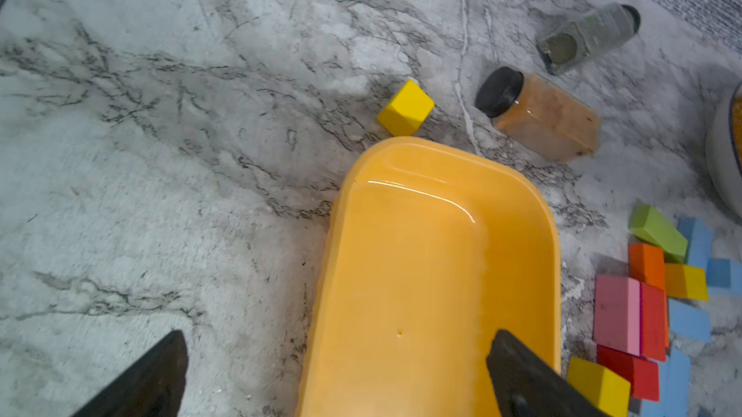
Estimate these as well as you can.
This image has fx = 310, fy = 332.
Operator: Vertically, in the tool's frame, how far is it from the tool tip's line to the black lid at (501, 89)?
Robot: up: 28 mm
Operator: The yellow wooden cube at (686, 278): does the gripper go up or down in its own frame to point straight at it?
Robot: down
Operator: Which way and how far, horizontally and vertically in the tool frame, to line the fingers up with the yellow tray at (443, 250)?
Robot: right: 93 mm, down: 83 mm
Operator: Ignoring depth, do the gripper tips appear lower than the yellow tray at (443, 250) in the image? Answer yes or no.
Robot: yes
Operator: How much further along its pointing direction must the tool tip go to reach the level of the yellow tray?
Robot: 139 mm
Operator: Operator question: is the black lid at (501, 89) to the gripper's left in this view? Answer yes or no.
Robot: no
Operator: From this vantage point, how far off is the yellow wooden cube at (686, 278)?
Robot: 292 mm
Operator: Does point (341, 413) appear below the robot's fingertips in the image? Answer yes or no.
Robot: yes
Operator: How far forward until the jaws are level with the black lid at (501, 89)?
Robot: 205 mm
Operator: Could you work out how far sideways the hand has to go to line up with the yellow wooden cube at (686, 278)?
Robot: right: 340 mm
